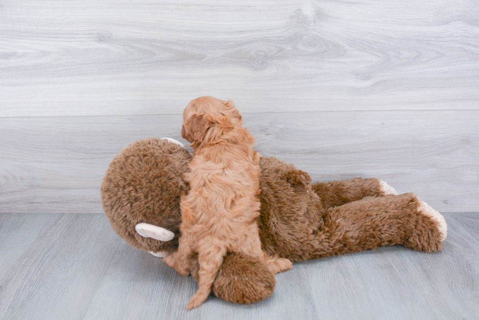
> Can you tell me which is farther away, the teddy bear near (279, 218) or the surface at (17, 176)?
the surface at (17, 176)
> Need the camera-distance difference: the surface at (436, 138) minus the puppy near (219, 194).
about 19.4 centimeters
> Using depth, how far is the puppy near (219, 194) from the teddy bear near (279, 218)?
about 12.7 centimeters
